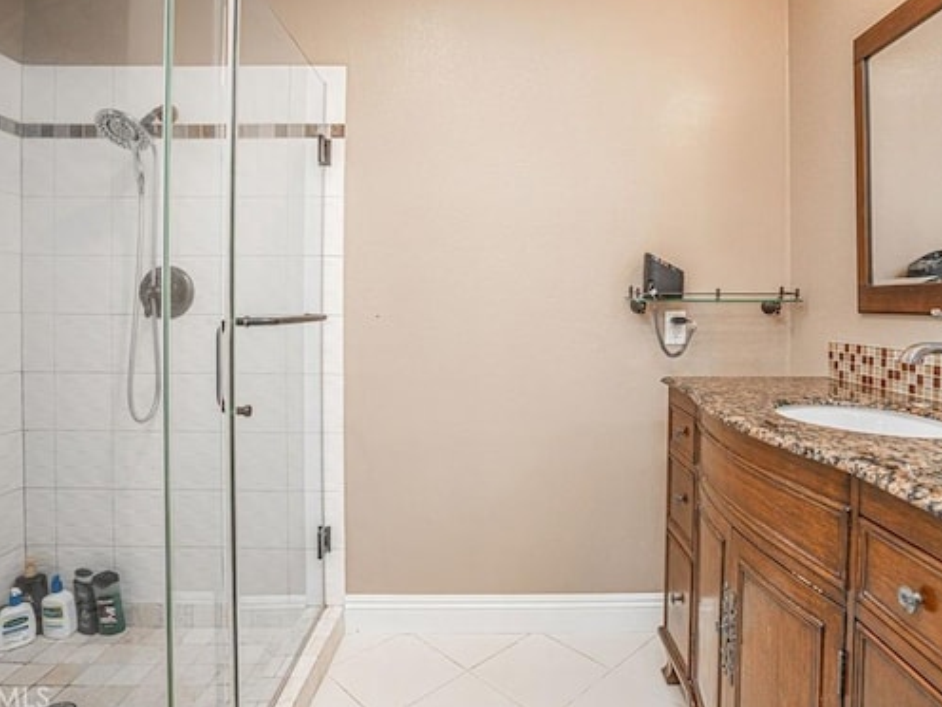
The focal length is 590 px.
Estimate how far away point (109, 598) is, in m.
1.505
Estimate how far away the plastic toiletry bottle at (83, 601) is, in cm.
151.5
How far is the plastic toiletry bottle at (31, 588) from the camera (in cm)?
147.4
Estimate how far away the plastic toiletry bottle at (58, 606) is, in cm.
147.9
